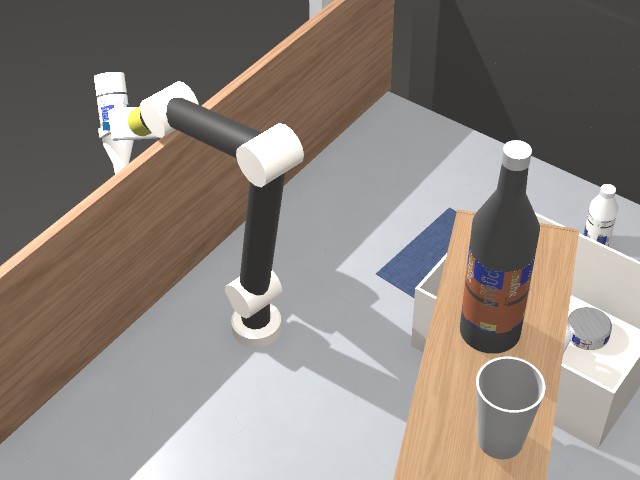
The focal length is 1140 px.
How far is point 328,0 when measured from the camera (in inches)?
159.65

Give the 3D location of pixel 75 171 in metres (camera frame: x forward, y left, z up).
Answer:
(3.722, 0.800, 0.224)

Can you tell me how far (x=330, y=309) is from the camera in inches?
89.45

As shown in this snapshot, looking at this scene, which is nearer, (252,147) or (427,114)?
(252,147)

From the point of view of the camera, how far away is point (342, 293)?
7.548 feet

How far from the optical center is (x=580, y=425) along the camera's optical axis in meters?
2.026

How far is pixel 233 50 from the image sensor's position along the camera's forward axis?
415.5cm

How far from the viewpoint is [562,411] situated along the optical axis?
203.3 cm

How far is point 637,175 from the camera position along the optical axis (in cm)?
258.8

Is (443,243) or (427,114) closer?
(443,243)

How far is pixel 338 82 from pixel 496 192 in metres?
1.315

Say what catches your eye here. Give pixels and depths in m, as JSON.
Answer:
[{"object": "cup", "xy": [509, 393], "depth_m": 1.286}, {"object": "can", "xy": [589, 328], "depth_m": 2.180}]

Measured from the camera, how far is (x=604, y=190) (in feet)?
7.435

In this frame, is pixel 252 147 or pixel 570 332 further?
pixel 570 332

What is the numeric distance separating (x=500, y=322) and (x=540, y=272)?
16.2cm

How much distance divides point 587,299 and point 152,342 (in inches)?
34.01

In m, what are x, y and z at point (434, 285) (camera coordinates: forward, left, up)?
(2.145, -0.216, -0.086)

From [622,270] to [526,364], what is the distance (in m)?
0.973
